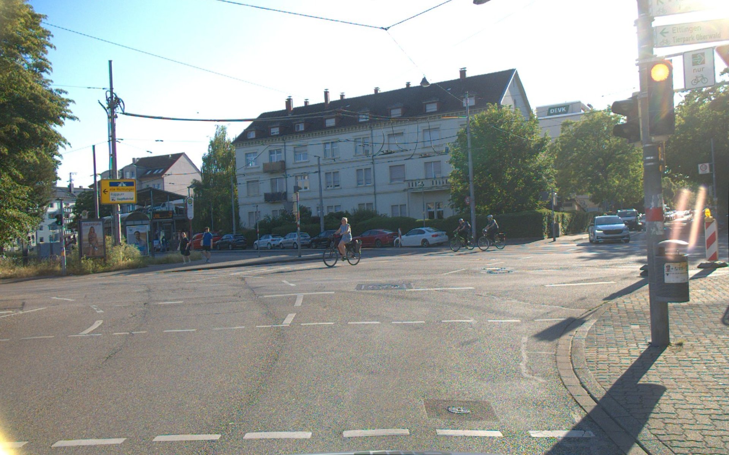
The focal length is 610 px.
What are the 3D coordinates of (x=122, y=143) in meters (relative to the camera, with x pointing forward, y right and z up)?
(32.69, -13.24, 4.10)

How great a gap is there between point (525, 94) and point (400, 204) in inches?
790

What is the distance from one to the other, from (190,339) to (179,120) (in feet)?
83.1

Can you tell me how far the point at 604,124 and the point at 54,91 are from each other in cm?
6343

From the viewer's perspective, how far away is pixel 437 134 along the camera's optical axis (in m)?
68.2

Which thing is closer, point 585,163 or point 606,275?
point 606,275

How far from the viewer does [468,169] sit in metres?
49.1

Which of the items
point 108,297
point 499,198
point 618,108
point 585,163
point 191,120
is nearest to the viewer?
point 618,108

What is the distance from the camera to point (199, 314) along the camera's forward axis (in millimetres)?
10919

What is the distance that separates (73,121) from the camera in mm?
32329

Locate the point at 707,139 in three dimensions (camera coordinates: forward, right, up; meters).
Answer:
(45.55, 25.02, 5.99)

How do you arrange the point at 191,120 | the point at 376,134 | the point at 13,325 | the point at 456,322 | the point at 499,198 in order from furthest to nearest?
the point at 376,134 > the point at 499,198 > the point at 191,120 > the point at 13,325 > the point at 456,322

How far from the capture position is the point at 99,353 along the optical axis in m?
7.88

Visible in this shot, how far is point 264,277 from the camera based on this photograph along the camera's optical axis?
17.7 meters

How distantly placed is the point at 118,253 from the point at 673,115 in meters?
29.9

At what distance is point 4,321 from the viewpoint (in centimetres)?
1149

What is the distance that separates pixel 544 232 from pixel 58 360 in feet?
131

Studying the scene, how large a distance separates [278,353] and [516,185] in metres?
45.8

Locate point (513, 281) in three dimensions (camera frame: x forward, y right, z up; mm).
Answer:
(14234, 3334, -1271)

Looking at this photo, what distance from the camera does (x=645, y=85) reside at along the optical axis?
7080 millimetres

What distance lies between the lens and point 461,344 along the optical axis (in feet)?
25.2

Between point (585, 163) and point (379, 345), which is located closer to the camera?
point (379, 345)

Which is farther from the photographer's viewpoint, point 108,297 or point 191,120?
point 191,120
